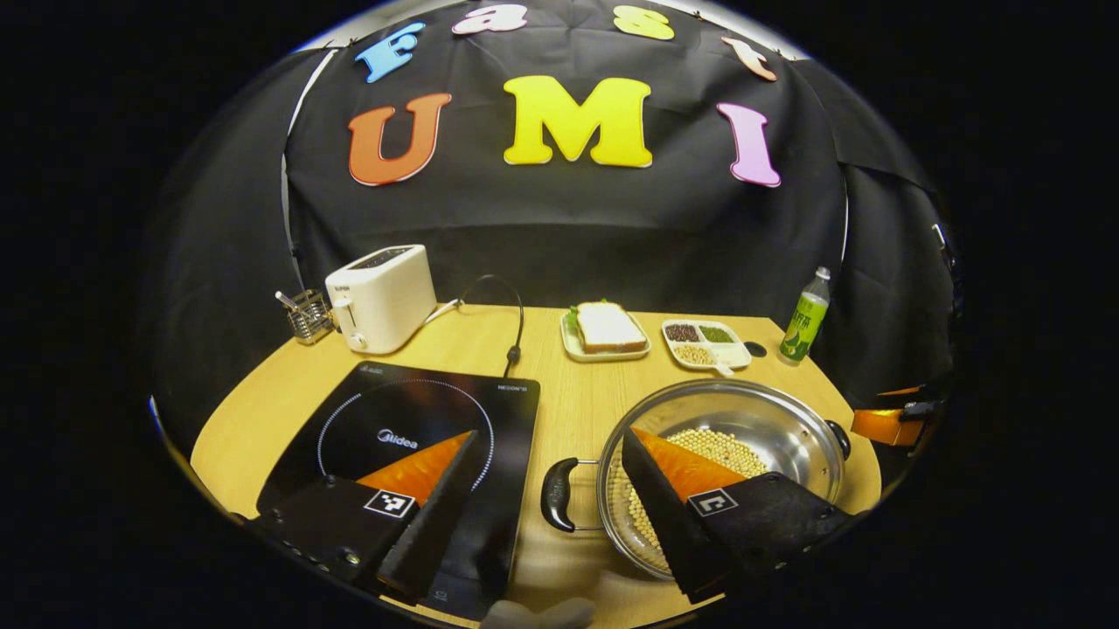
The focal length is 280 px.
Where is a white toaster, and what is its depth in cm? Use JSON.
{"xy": [382, 297], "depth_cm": 36.0}
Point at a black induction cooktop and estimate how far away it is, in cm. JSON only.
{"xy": [385, 420], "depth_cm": 22.9}
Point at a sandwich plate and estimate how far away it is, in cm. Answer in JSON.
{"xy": [605, 330], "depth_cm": 42.1}
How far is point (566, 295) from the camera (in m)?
0.641
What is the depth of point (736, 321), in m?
0.518
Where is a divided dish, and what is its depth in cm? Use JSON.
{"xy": [706, 342], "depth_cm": 41.9}
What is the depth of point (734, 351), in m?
0.399
